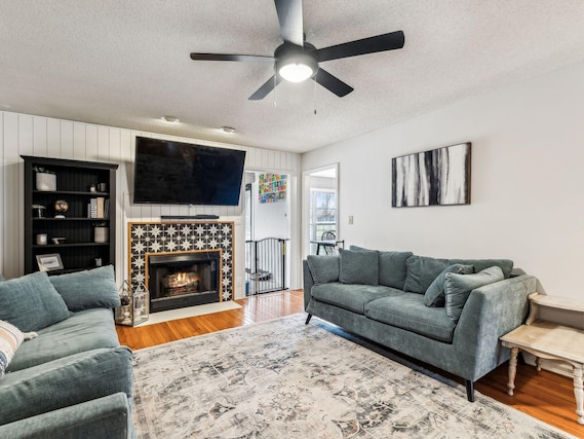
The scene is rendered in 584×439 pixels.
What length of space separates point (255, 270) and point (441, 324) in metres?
3.70

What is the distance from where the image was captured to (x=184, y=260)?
4.28 metres

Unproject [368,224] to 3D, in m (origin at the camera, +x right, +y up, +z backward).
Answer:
(1.06, -0.07, -4.17)

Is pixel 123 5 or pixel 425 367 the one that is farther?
pixel 425 367

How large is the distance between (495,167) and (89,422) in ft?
11.1

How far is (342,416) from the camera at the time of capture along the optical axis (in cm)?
193

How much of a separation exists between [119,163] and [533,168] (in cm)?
451

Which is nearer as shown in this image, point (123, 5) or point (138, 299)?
point (123, 5)

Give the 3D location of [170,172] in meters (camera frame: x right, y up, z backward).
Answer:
(-1.58, 0.62, -3.93)

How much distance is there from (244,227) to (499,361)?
361 centimetres

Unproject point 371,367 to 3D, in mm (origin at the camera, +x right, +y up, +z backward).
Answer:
(666, -1245, -2557)

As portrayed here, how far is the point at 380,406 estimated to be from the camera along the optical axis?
203 centimetres

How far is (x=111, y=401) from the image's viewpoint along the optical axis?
87 centimetres

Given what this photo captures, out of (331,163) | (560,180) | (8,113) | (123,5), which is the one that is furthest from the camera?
(331,163)

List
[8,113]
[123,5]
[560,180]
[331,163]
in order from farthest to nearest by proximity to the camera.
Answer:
1. [331,163]
2. [8,113]
3. [560,180]
4. [123,5]

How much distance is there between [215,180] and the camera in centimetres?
429

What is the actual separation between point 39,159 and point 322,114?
305 cm

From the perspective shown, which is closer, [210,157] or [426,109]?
[426,109]

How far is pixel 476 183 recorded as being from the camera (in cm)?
302

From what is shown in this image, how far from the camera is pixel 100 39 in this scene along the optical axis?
199cm

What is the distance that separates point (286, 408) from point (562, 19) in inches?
117

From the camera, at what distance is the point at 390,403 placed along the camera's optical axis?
2.07 m

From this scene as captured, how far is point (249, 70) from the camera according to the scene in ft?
7.89
